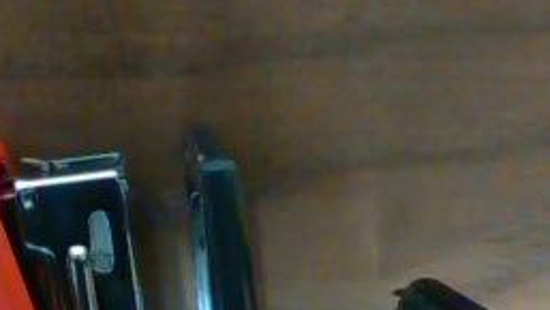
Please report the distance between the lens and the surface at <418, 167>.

11.0 centimeters

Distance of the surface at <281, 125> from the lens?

10.3 centimeters

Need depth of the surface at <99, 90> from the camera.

9.5 centimeters

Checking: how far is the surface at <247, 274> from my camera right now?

10.0 centimeters

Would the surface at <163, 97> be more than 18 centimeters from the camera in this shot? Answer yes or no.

no

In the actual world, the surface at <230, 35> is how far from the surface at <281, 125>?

1.5 centimeters

